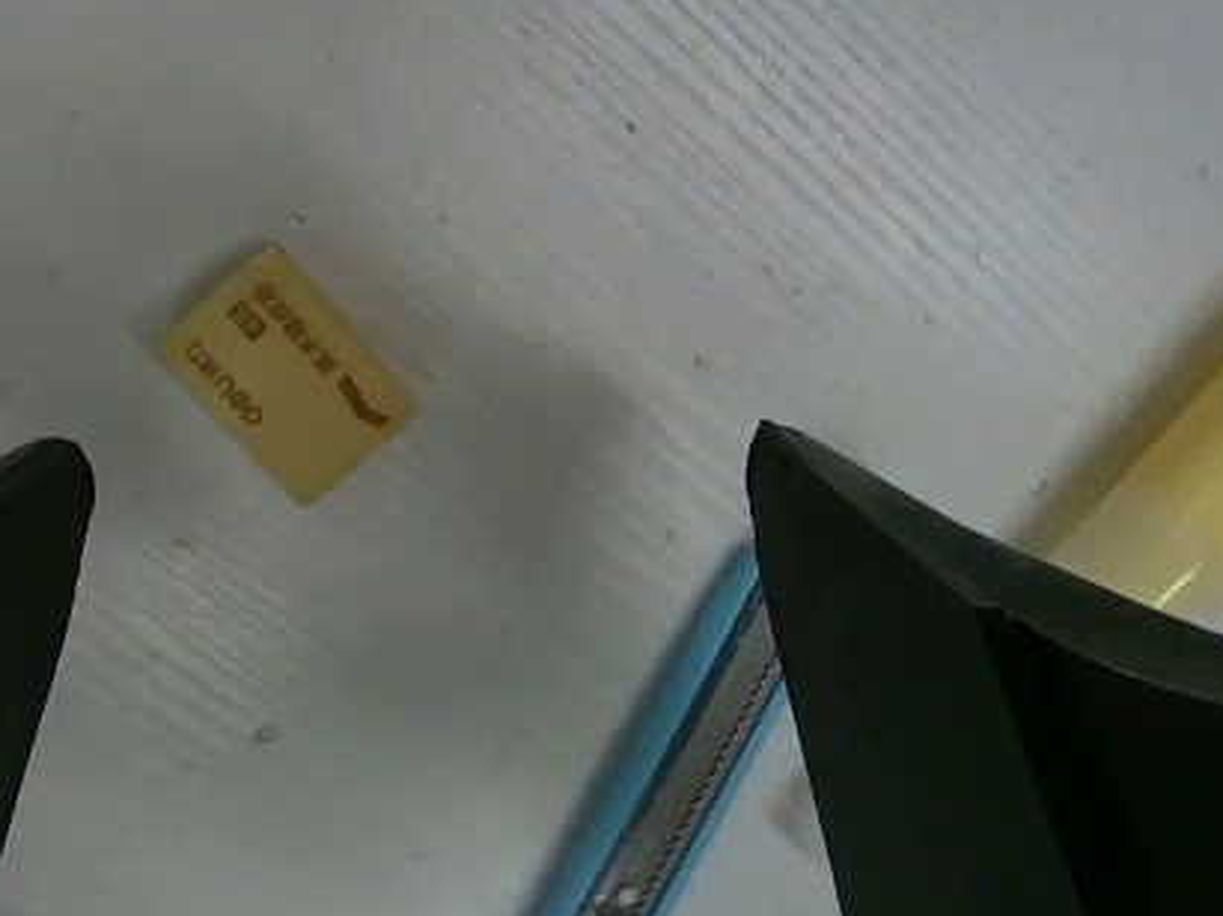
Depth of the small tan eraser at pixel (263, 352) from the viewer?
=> about 6.5 inches
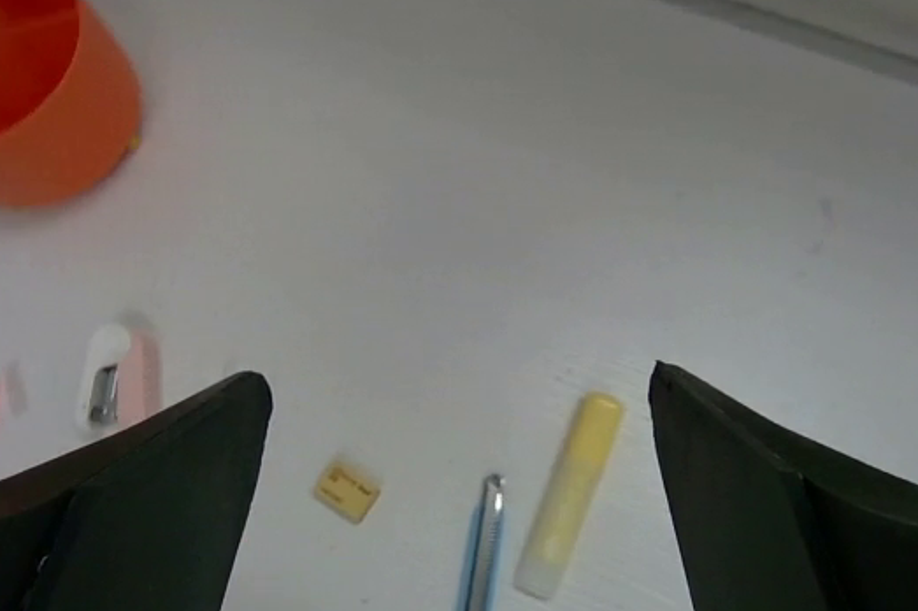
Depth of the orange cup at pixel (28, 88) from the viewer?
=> about 16.4 inches
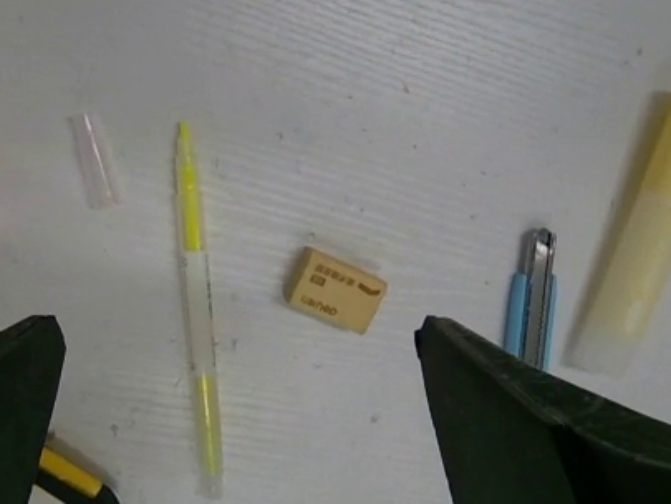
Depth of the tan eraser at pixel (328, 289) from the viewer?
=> about 9.4 inches
